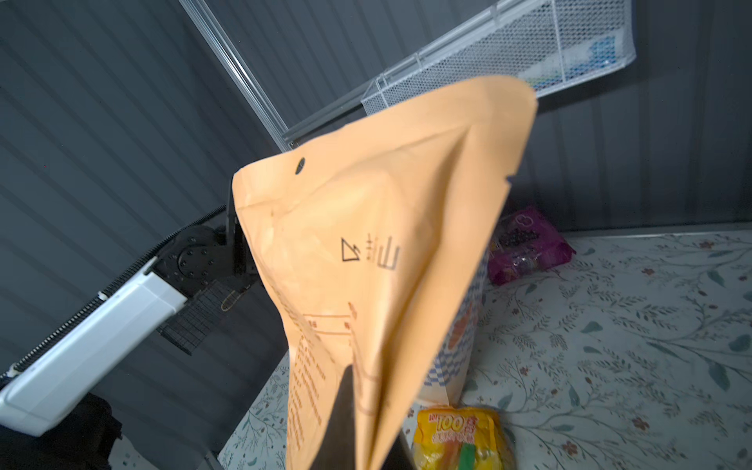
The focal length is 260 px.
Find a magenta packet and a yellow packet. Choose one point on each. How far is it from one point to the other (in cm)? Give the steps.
Magenta packet: at (528, 247), depth ≈ 55.5 cm
Yellow packet: at (458, 441), depth ≈ 38.6 cm
Offset across the image ≈ 33.1 cm
Depth offset = 55.5 − 38.6 = 16.9 cm
Distance = √(offset across the image² + depth offset²) = √(33.1² + 16.9²) = 37.2 cm
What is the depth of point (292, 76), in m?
0.729
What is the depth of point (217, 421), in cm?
71.0
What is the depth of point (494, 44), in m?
0.418
